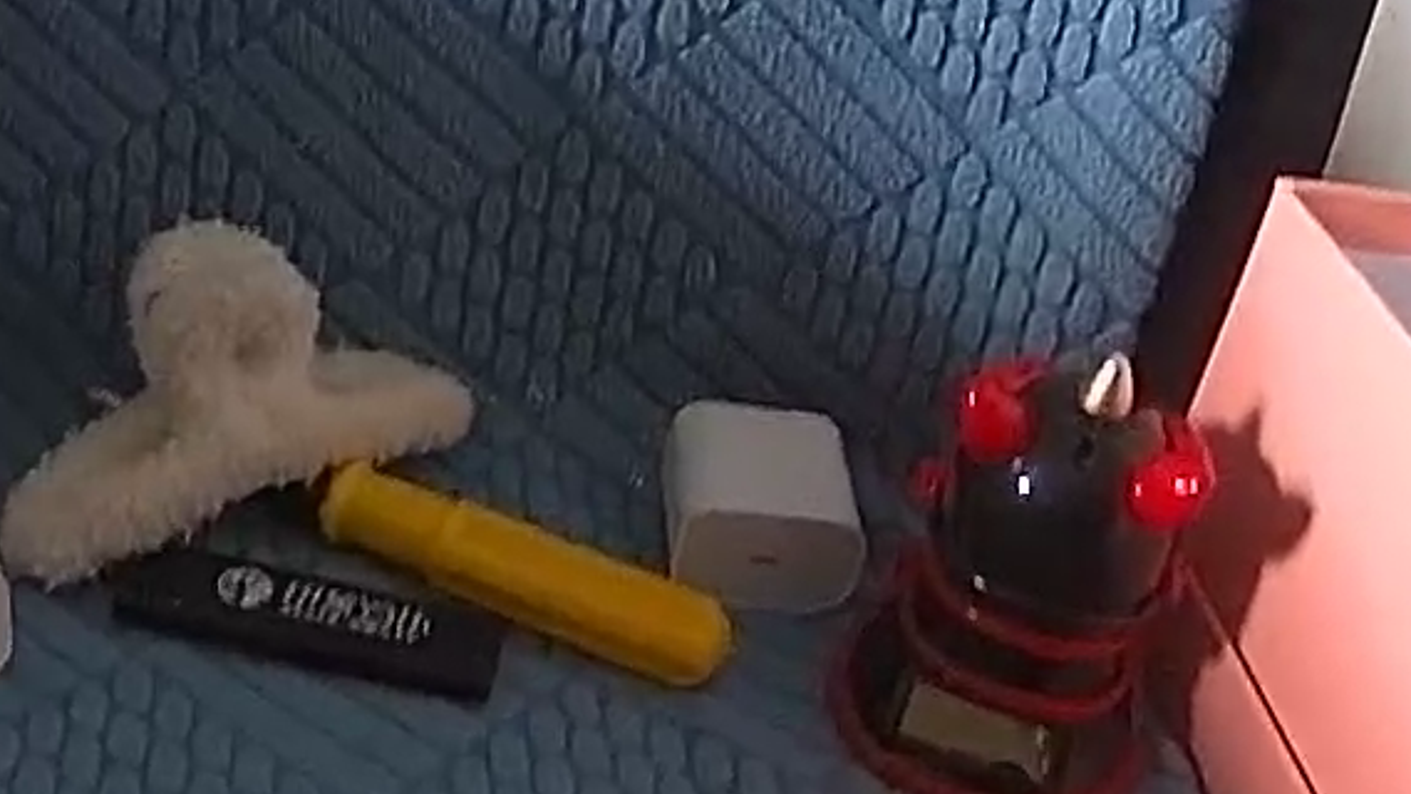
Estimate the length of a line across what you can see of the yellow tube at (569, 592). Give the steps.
Physical size ≈ 9.7 cm
Endpoints: (320, 493), (725, 655)
Size in the image = √((725 − 320)² + (655 − 493)²) = 436 px
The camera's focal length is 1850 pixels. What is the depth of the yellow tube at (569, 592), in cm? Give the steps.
Depth = focal length × physical size ÷ size in the image = 1850 × 9.7 ÷ 436 = 41.2 cm
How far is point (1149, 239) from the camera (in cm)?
43.2
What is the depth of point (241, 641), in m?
0.382
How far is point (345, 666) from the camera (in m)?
0.384
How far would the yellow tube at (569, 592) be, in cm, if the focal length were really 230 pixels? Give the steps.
Depth = focal length × physical size ÷ size in the image = 230 × 9.7 ÷ 436 = 5.1 cm
